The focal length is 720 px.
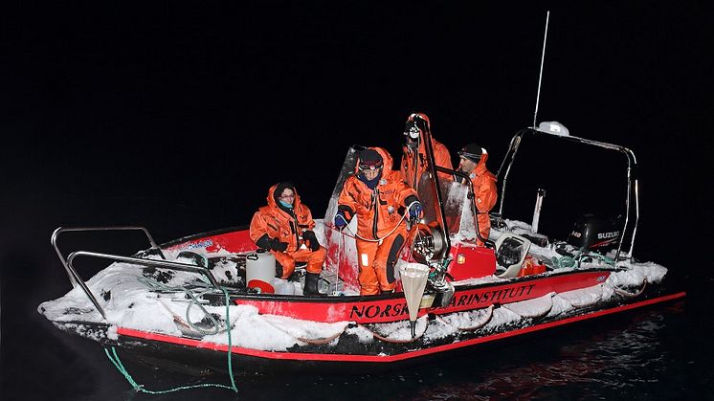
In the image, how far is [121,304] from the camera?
530cm

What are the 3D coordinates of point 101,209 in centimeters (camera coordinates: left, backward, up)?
(369, -1043, -12)

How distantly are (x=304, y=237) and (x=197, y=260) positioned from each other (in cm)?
97

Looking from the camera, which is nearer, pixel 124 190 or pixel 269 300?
pixel 269 300

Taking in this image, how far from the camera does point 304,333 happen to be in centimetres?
549

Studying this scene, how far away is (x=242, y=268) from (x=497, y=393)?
8.22 feet

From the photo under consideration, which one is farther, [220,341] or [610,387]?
[610,387]

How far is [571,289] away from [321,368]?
9.21ft

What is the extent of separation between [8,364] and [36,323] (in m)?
0.75

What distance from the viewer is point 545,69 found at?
28.5 meters

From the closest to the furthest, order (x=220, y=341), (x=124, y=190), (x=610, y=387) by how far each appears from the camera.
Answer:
(x=220, y=341), (x=610, y=387), (x=124, y=190)

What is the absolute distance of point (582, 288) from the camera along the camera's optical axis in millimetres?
7105

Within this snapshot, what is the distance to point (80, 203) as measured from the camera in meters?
10.5

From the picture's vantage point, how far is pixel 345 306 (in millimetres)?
5617

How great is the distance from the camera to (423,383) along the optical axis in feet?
20.0

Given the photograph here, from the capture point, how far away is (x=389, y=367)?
19.2ft

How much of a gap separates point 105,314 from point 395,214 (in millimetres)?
2405

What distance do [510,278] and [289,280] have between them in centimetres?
204

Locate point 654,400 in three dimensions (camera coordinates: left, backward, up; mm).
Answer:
(-2544, -6164, -1712)

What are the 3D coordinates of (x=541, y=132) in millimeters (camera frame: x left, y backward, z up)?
(-1950, -7621, 719)

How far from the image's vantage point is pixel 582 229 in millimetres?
7539

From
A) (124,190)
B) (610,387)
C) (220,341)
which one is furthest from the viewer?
(124,190)

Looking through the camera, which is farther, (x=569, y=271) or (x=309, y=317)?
(x=569, y=271)
